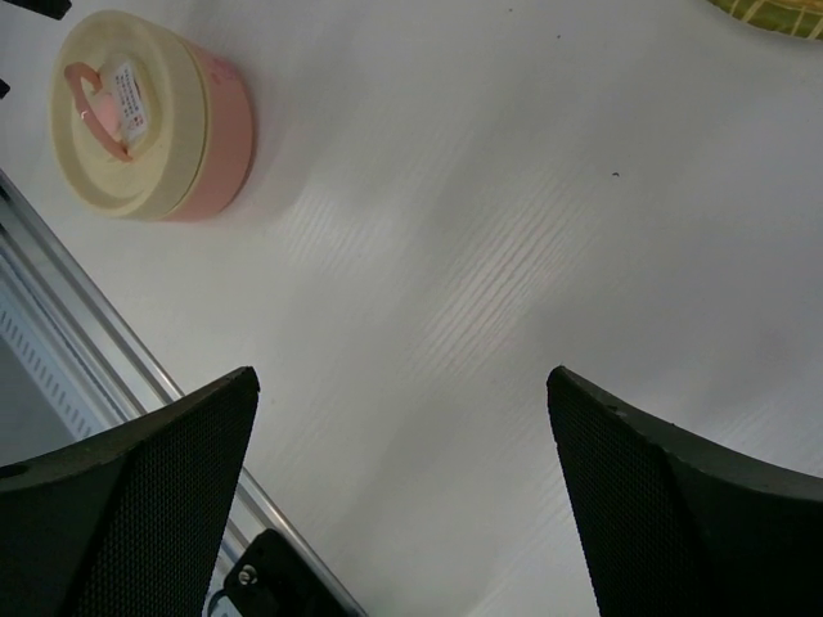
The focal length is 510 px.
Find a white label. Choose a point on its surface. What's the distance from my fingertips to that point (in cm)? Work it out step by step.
Where the fingertips would meet: at (398, 381), depth: about 14.9 cm
White label: at (126, 93), depth: about 27.8 cm
Forward = object depth - fingertip depth = 27.8 - 14.9 = 12.9 cm
Right of the fingertips: about -15.5 cm
Down from the fingertips: about -14.3 cm
Straight-line distance = sqrt(forward^2 + right^2 + down^2) = sqrt(12.9^2 + (-15.5)^2 + (-14.3)^2) = 24.7 cm
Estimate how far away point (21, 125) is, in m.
0.443
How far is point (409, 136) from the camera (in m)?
0.277
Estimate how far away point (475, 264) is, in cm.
26.6
